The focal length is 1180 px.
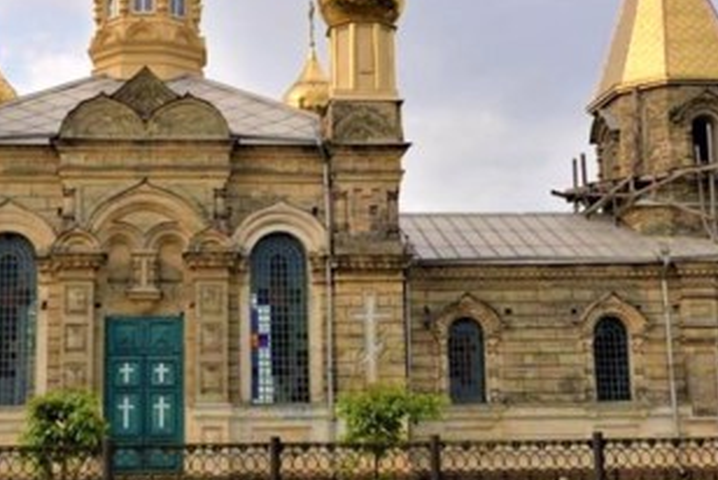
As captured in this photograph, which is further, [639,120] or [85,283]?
[639,120]

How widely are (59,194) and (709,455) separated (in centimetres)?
1291

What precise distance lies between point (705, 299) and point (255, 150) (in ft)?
31.8

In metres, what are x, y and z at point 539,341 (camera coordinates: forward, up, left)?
(23.93, -2.02, -3.59)

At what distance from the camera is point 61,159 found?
20917 mm

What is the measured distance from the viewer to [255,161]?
21698 millimetres

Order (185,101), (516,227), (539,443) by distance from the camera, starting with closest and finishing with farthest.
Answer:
1. (539,443)
2. (185,101)
3. (516,227)

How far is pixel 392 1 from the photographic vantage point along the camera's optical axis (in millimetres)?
22512

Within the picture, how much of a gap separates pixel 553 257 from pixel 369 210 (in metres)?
4.71

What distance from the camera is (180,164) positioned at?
69.5ft

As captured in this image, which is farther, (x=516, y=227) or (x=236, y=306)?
(x=516, y=227)

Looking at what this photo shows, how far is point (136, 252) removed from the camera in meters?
20.9

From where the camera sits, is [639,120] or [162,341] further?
[639,120]

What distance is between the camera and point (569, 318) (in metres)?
24.1

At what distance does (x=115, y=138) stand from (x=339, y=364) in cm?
573

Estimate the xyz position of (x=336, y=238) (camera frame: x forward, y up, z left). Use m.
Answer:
(21.52, 0.02, 0.41)

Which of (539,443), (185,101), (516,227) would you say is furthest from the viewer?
(516,227)

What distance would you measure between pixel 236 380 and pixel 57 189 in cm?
477

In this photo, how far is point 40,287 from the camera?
817 inches

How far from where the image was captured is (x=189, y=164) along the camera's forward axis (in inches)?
834

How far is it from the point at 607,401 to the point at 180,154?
385 inches

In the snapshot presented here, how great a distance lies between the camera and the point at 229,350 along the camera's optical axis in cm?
2081

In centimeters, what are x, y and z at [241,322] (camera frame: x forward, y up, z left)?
(2105, -148, 212)
